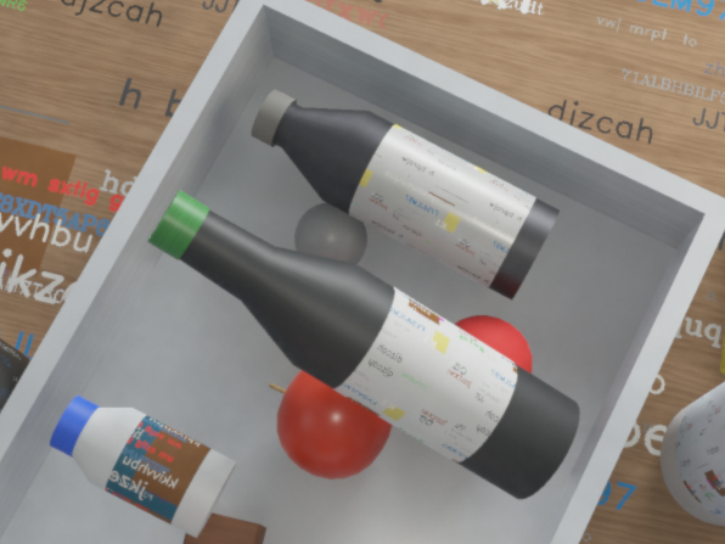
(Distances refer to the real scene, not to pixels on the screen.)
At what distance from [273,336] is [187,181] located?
6.23 inches

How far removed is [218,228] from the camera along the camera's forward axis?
61.1 cm

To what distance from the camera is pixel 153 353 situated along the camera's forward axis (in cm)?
74.6

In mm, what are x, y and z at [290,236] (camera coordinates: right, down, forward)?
(-44, -21, 762)

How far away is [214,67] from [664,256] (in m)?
0.288

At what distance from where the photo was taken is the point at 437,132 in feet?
2.533

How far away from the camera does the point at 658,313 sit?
67.4 centimetres

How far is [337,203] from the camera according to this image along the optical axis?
27.87 inches

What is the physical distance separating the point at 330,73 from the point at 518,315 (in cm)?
18.6

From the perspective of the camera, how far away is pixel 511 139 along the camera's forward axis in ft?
2.378

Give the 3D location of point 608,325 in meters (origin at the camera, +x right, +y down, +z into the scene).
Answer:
(0.146, 0.032, 0.745)

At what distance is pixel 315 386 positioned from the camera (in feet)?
2.214

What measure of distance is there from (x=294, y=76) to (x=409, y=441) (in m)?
0.238

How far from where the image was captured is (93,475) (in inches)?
25.58

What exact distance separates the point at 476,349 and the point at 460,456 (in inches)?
2.17

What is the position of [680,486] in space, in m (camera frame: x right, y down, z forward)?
(0.177, 0.119, 0.694)

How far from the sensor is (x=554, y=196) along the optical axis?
765 mm
